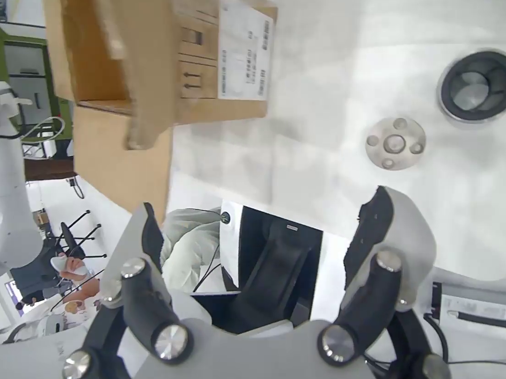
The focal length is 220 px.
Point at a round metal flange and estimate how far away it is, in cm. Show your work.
Pixel: (394, 142)
Endpoints: (365, 143), (425, 143)
Size in the image = 425 - 365 = 60 px
True size ~ 5.8 cm
Distance = focal length * true size / size in the image = 220 * 5.8 / 60 = 21.3 cm
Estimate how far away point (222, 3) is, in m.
0.210
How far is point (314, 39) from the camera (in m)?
0.261
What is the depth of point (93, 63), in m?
0.367
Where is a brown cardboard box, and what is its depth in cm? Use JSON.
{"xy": [160, 9], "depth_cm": 15.9}
